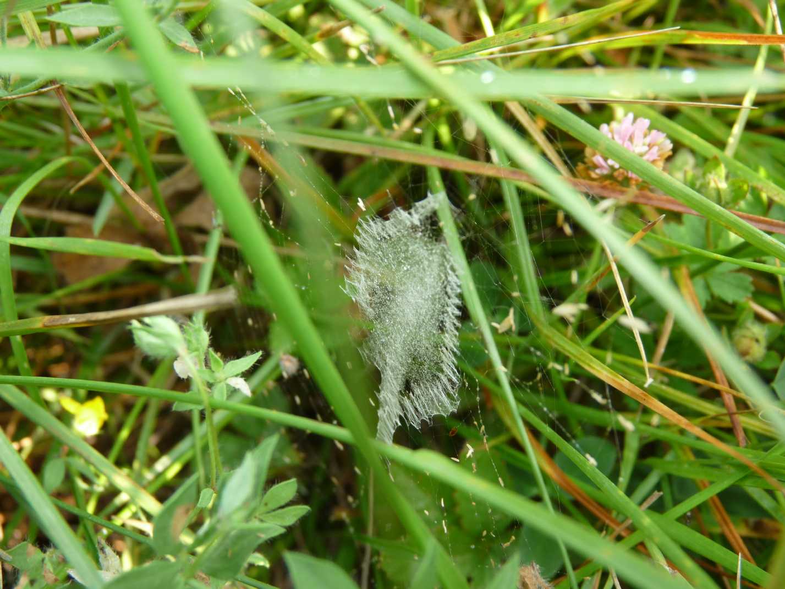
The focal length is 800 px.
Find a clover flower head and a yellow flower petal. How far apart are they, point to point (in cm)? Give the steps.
Clover flower head: at (631, 142), depth ≈ 14.0 cm
Yellow flower petal: at (86, 414), depth ≈ 15.0 cm
Difference in the image plane ≈ 11.1 cm
Depth difference = 15.0 − 14.0 = 1.0 cm
Straight-line distance = √(difference in the image plane² + depth difference²) = √(11.1² + 1.0²) = 11.1 cm
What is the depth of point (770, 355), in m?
0.140
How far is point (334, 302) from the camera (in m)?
0.139
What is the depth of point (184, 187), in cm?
17.7
